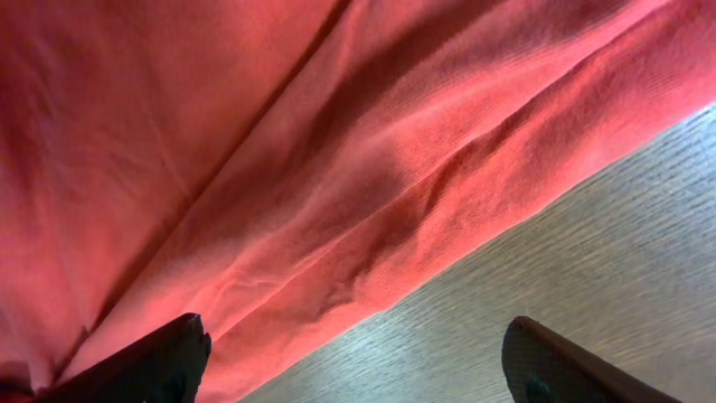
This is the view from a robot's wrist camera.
<question>Given pixel (234, 282) and pixel (700, 120), return the one farther from the camera.
[A] pixel (234, 282)
[B] pixel (700, 120)</question>
<answer>A</answer>
<question>What distance is pixel (87, 341) from the camera at?
[A] 204 mm
[B] 97 mm
[C] 141 mm
[D] 67 mm</question>
<answer>A</answer>
<question>Pixel (28, 187) or pixel (514, 153): which one is nearer the camera?
[A] pixel (514, 153)
[B] pixel (28, 187)</question>
<answer>A</answer>
